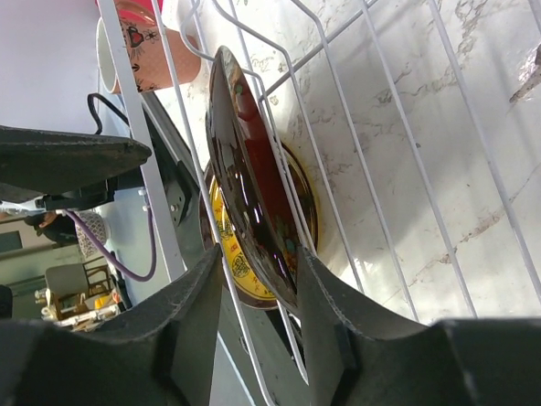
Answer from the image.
**Need depth of the spot at pixel 37,122 from the camera. Report lengths in m. A rough figure will do.**
0.69 meters

**Give me the depth of the spot at pixel 339,151. Report lengths in m. A rough figure will do.**
0.24 meters

**Compute the norm of the vector from the spot at pixel 532,261 to the spot at pixel 344,135. Report lengths in m. A rough figure will do.**
0.12 meters

**Of the spot at pixel 344,135 and the spot at pixel 532,261, which is a longer way from the camera?**
the spot at pixel 344,135

